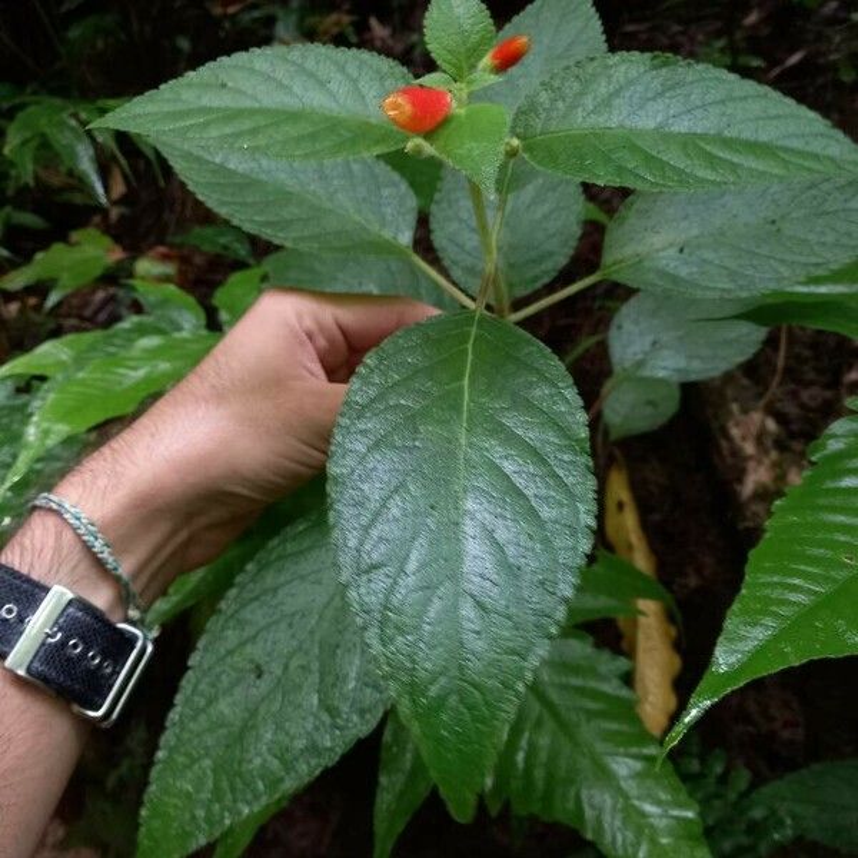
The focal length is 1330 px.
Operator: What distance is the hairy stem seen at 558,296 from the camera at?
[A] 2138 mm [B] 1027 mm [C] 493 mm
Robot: C
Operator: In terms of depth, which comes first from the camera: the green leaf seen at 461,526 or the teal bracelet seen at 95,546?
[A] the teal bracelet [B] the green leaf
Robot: B
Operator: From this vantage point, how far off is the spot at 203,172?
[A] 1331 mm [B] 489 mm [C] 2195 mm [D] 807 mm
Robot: B
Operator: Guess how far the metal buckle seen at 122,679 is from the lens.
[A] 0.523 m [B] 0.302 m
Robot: A
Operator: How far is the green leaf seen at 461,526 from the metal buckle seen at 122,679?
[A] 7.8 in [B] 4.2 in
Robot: A
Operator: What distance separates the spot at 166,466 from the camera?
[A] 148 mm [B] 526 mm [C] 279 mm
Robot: B
